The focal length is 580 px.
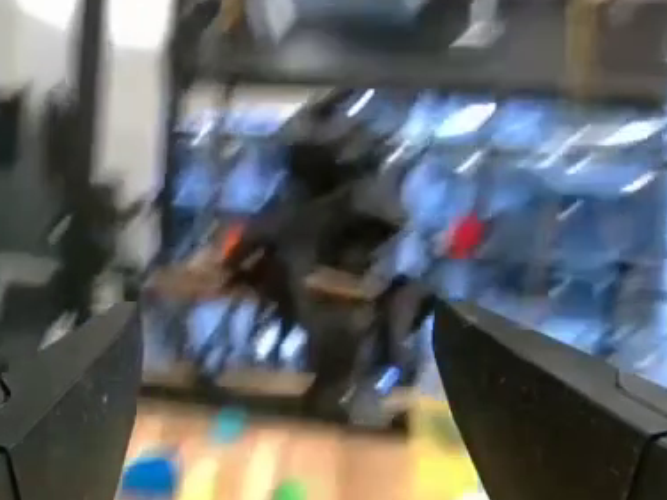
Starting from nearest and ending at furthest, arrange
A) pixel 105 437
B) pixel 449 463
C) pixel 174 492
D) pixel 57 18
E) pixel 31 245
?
pixel 105 437 < pixel 174 492 < pixel 449 463 < pixel 31 245 < pixel 57 18

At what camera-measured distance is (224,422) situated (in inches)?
29.71

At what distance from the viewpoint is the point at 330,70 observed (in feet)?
12.799

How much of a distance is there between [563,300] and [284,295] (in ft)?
13.327

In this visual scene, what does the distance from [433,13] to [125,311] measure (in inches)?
167.36

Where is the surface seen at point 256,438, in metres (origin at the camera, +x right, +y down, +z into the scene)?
(-0.097, 0.234, 0.719)

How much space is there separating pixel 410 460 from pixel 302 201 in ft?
1.245

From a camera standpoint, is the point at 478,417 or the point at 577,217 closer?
the point at 478,417

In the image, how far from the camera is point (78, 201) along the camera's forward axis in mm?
737

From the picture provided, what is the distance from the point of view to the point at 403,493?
632 millimetres

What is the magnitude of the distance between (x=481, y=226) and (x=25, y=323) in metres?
3.038

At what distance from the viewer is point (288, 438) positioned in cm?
73.2

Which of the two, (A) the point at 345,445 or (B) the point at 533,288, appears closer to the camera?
(A) the point at 345,445

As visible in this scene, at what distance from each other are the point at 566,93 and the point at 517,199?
77.2 cm

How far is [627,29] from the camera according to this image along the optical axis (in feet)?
13.380

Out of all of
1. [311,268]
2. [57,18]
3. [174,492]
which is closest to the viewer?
[311,268]

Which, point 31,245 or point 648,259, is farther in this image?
point 648,259

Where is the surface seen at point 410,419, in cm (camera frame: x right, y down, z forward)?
(9.7, 22.1, 78.9)

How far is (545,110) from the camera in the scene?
13.398ft

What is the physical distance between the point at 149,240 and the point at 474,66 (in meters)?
2.575

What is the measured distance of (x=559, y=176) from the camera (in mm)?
4129

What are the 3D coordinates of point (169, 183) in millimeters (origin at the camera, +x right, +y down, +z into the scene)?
(-740, -300, 2532)

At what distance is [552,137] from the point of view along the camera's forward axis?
4.106m
